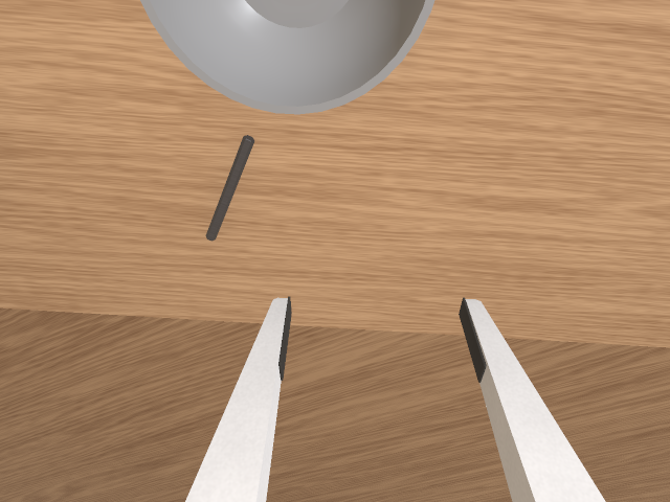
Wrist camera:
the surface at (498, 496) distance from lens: 44.1 cm
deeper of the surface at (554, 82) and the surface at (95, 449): The surface at (95, 449)
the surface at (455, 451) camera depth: 38.7 cm
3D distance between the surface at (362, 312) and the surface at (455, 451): 20.0 cm
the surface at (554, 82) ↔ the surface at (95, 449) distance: 45.5 cm
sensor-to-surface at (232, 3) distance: 16.6 cm
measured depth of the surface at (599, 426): 35.9 cm
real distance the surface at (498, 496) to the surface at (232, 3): 49.2 cm
